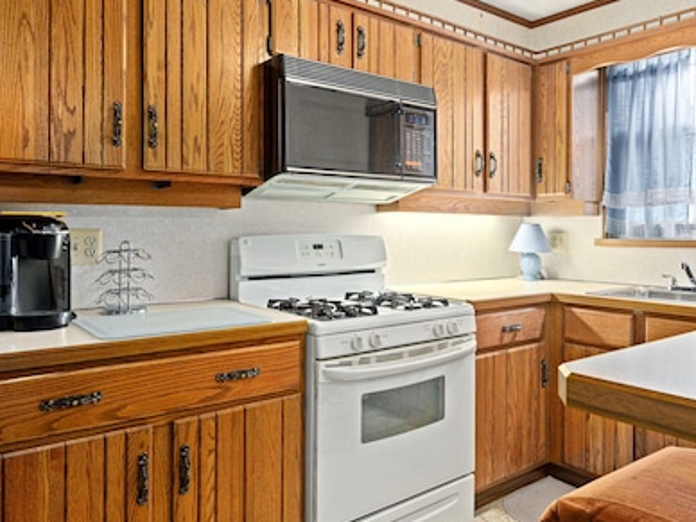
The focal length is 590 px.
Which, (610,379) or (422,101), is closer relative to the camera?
(610,379)

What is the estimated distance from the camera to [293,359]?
78.1 inches

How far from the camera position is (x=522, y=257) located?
3.43m

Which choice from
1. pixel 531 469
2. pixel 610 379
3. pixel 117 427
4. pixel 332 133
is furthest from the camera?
pixel 531 469

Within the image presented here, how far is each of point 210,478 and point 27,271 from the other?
0.82 m

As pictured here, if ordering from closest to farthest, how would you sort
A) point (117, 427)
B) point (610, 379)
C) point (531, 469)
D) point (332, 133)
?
1. point (610, 379)
2. point (117, 427)
3. point (332, 133)
4. point (531, 469)

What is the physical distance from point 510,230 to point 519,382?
1207mm

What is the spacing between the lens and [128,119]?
2010mm

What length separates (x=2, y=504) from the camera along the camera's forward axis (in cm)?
154

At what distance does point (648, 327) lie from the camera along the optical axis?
243 centimetres

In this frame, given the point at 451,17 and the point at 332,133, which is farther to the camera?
the point at 451,17

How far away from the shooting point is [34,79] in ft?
6.02

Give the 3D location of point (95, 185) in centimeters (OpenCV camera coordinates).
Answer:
(-87, -27, 211)

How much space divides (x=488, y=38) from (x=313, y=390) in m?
2.13

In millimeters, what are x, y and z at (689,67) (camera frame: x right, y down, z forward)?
(1767, -1001, 2891)

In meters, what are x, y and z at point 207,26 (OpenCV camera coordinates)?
(-0.50, -0.85, 2.13)

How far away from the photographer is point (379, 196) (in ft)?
9.10

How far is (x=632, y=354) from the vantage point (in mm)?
1077

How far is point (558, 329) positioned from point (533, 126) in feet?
4.03

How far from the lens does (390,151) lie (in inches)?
98.6

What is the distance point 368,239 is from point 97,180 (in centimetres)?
123

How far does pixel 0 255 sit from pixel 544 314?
2.22 m

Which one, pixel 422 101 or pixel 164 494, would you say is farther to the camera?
pixel 422 101
